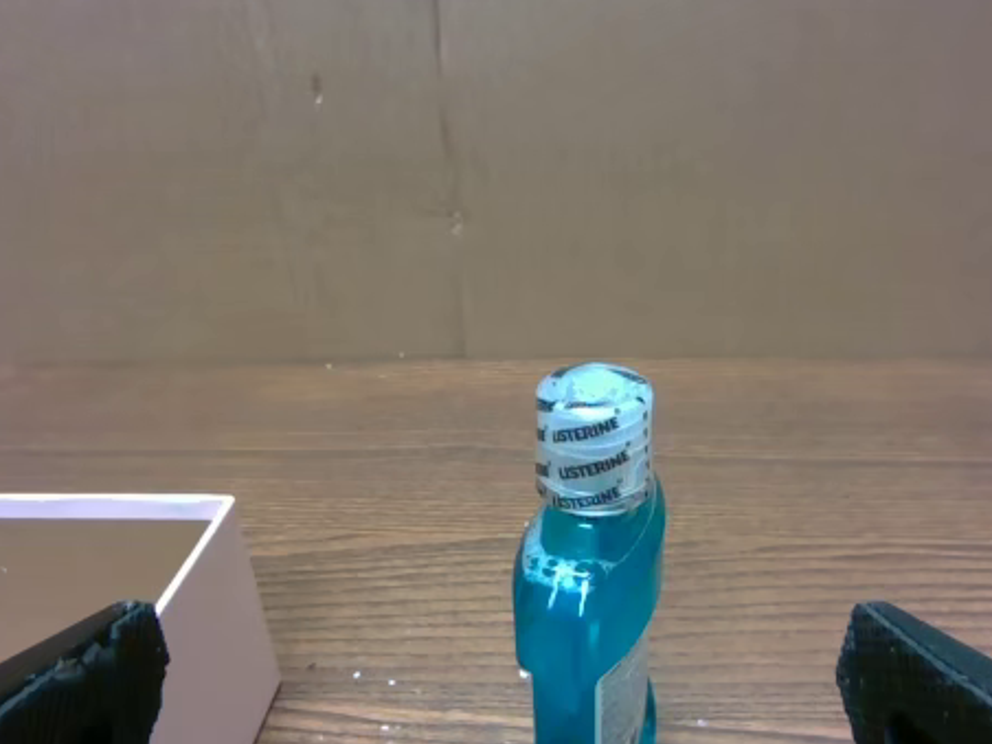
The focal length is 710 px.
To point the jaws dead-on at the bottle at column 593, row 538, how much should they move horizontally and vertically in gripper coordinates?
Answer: It's 2.6 cm to the right and 4.3 cm down.
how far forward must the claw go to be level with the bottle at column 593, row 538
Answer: Something like 8.0 cm.
